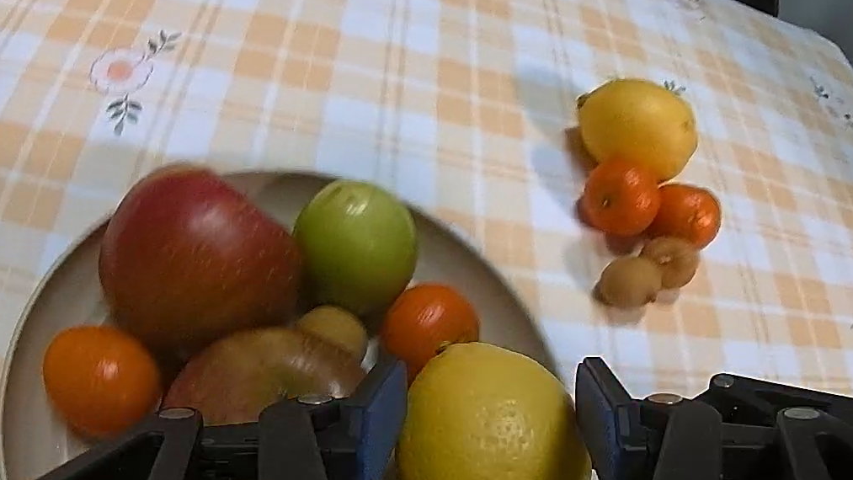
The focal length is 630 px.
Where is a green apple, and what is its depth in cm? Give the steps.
Location: (356, 242)
Edges: (293, 226), (413, 272)
Size in the image = sqrt((413 - 293)^2 + (272 - 226)^2) = 129 px
Physical size: about 4.5 cm
Depth = focal length * physical size / size in the image = 630 * 4.5 / 129 = 22.0 cm
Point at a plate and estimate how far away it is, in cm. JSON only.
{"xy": [23, 379], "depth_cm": 15.3}
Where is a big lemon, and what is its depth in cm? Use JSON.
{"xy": [497, 451], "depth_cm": 13.9}
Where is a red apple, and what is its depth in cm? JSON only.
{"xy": [198, 259], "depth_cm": 16.5}
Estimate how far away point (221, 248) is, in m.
0.168
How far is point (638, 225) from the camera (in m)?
0.299
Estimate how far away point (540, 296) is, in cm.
28.0
